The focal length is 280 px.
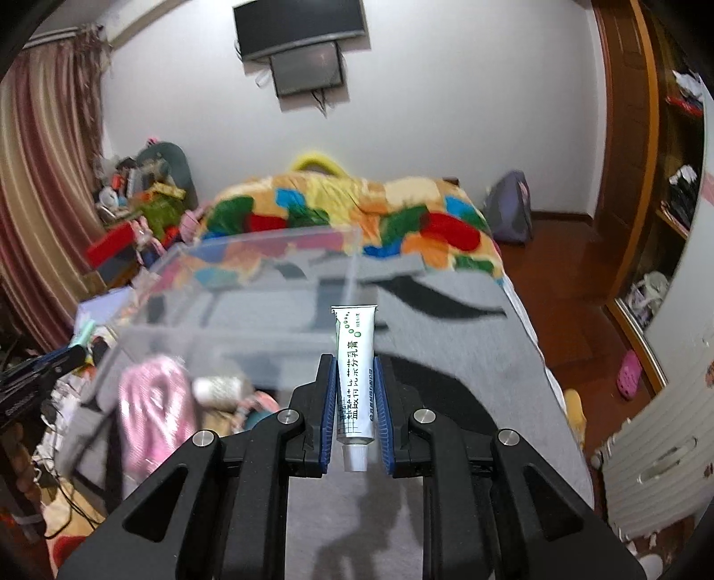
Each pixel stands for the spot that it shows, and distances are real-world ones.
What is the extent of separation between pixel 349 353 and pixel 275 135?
1.749 metres

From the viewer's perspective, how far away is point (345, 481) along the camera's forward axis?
15.6cm

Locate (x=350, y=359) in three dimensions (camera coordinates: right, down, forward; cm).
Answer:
(0.0, 2.8, 11.9)

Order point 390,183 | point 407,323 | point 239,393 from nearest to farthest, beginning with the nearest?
point 239,393 → point 407,323 → point 390,183

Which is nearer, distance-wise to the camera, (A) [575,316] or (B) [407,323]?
(B) [407,323]

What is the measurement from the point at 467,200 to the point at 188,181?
65.67 inches

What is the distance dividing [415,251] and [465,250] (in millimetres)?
129

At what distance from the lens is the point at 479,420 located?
175 mm

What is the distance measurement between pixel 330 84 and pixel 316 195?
0.922m

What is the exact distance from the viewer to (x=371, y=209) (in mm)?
812

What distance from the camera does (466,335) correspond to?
24.0 cm

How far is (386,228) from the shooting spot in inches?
30.01

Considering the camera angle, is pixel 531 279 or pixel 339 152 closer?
pixel 531 279

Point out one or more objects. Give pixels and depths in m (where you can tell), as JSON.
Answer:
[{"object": "small white roll", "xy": [219, 388], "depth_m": 0.197}, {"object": "pink cloth", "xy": [151, 401], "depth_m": 0.176}, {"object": "box", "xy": [232, 304], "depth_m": 0.327}, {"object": "wooden wardrobe", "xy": [660, 178]}, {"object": "white ointment tube", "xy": [354, 379], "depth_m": 0.113}]

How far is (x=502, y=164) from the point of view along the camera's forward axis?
1493 millimetres

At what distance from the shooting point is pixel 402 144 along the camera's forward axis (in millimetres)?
1492

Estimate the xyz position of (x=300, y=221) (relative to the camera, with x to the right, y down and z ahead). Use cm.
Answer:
(-15.1, -22.5, 80.0)

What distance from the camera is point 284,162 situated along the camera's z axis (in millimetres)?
1580
